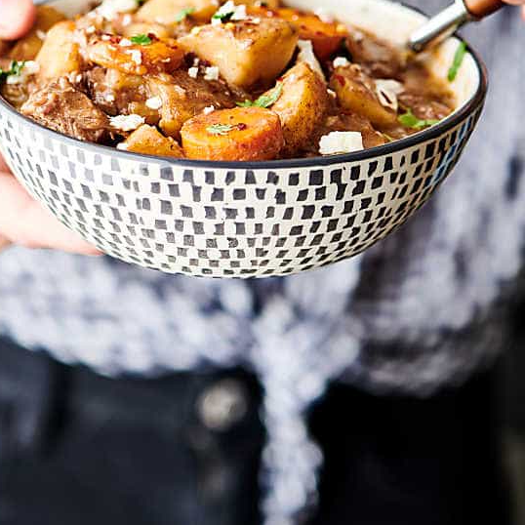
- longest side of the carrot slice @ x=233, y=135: 0.032 m
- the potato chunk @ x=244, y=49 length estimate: 0.039 m
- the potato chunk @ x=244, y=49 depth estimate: 0.472 m
